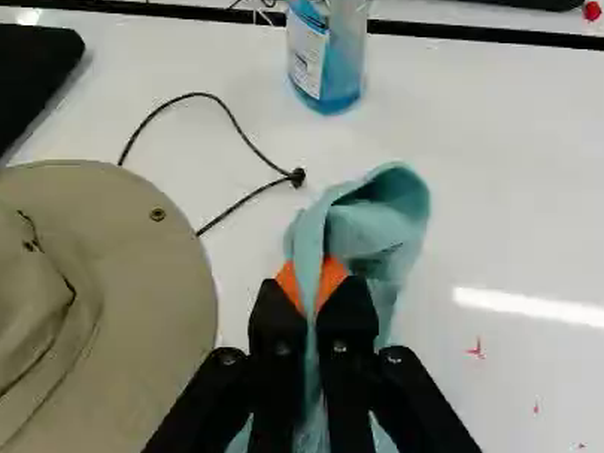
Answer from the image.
The estimated depth of point column 570, row 122 from the camera is 37.5 cm.
A straight line from point column 149, row 361 to point column 387, row 139 would be 28.9 cm long.
Relative to the camera, point column 149, row 361 sits at a depth of 24.2 cm.
